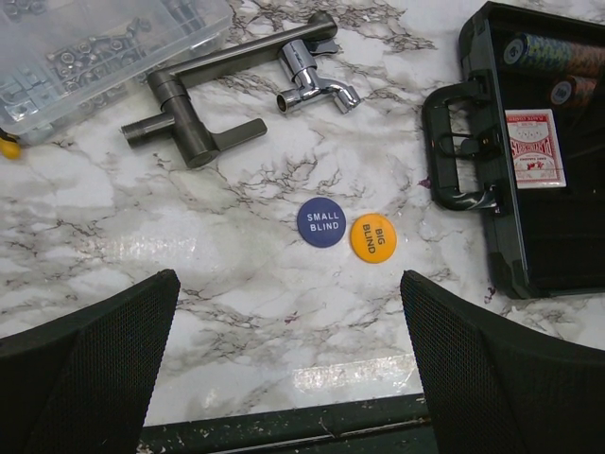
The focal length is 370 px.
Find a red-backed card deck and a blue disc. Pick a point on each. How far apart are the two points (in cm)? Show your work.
Red-backed card deck: at (532, 130), depth ~ 41.3 cm
Blue disc: at (322, 222), depth ~ 34.9 cm
Difference across the image ~ 26.2 cm
Depth difference = 41.3 - 34.9 = 6.4 cm
Straight-line distance = sqrt(difference across the image**2 + depth difference**2) = sqrt(26.2**2 + 6.4**2) = 27.0 cm
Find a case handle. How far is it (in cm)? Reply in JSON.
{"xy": [448, 196], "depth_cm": 37.5}
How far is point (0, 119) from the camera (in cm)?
27.8
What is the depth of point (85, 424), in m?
0.088
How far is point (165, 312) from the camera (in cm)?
13.7
